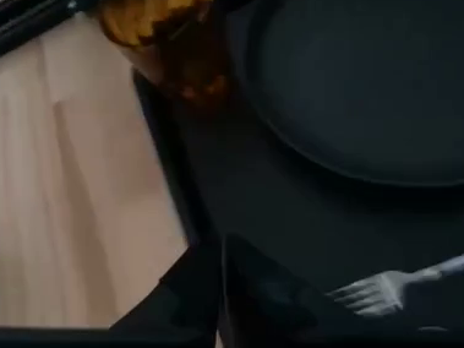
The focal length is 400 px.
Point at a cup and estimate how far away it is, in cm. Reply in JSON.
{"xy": [158, 15], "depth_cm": 29.4}
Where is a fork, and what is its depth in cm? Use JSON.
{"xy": [374, 297], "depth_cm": 26.6}
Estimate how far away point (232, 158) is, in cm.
34.4
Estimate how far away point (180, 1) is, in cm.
28.8
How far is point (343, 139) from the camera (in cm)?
31.5
